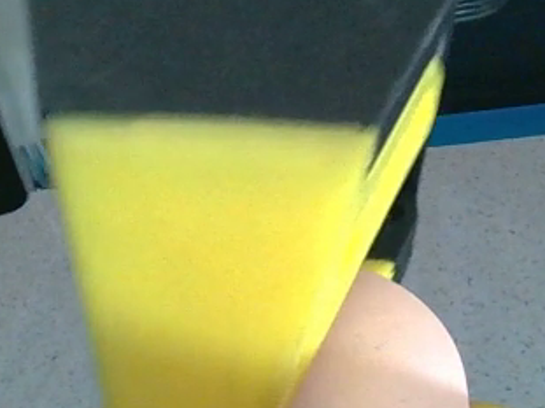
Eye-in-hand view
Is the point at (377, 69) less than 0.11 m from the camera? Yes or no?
Yes
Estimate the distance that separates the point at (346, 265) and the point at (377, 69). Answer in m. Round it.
0.02
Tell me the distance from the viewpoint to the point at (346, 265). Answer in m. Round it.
0.08
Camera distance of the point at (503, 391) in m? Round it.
0.42
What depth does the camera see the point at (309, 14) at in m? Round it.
0.08
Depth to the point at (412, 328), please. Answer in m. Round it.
0.08
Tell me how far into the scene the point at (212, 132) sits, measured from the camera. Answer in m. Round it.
0.07
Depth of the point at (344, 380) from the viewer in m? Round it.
0.07
